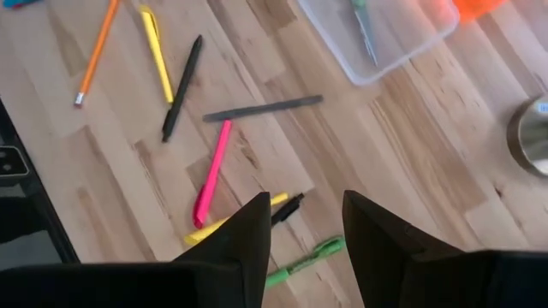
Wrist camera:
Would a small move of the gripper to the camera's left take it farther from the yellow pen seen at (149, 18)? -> No
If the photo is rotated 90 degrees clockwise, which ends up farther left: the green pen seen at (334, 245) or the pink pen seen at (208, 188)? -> The green pen
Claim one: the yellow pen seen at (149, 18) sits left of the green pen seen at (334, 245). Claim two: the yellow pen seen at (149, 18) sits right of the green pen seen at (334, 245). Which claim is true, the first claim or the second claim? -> The first claim
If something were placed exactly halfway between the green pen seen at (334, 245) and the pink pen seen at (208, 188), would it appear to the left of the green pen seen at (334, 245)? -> Yes
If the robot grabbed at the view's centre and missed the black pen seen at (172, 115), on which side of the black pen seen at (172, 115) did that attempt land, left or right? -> Right
